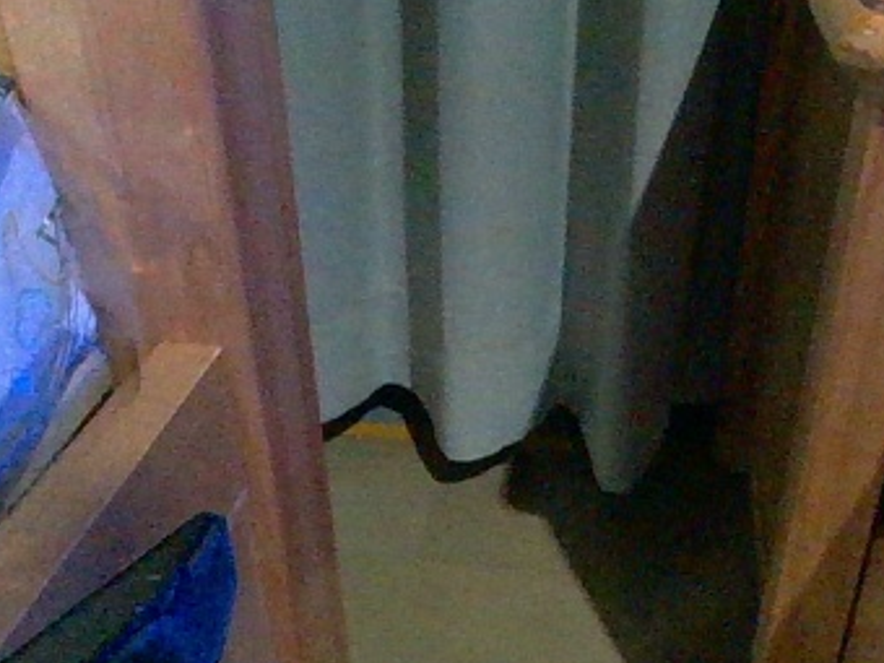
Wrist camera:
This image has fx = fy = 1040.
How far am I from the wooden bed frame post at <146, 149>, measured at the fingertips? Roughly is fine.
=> Approximately 10in.
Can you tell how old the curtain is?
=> No, I can't tell its age.
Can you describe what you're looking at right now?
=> I see a pale curtain hanging down to a light floor between wooden furniture, with blue fabric at the left and deep shadow toward the right.
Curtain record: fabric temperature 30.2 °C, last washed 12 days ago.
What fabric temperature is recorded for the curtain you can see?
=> 30.2 °C
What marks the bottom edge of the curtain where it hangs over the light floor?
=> A dark, wavy line runs along its bottom edge.
